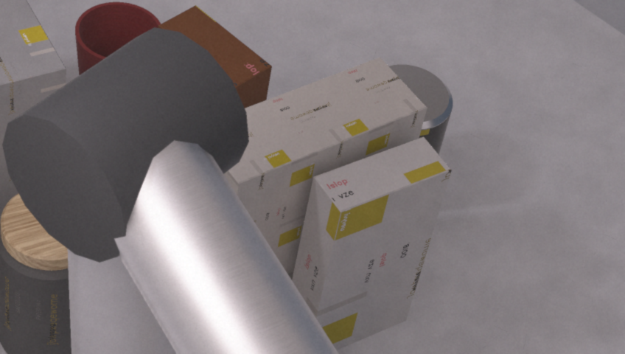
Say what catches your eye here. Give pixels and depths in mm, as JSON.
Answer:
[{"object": "box", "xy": [369, 239], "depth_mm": 1108}]

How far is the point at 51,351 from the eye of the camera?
1130mm

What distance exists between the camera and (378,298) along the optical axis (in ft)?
3.870

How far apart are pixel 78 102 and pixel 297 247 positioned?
0.389 metres

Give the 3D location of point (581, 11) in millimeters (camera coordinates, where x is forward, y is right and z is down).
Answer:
(1522, 264, -162)

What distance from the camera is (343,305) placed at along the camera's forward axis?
1.158 m

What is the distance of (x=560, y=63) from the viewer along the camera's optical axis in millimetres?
1467

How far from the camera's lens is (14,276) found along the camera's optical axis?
107.6cm

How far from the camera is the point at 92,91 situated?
790 millimetres

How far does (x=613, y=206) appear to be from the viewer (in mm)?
1350

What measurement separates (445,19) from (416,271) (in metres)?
0.379

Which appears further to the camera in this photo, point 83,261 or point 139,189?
point 83,261

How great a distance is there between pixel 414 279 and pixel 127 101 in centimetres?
45.1

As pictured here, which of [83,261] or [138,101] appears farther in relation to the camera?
[83,261]

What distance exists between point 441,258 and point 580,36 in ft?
1.090

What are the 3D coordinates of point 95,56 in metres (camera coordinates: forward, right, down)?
(1.224, -0.171, -0.095)

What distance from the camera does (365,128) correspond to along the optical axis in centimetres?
109.3

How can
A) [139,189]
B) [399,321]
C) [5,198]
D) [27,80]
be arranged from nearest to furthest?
[139,189], [27,80], [5,198], [399,321]
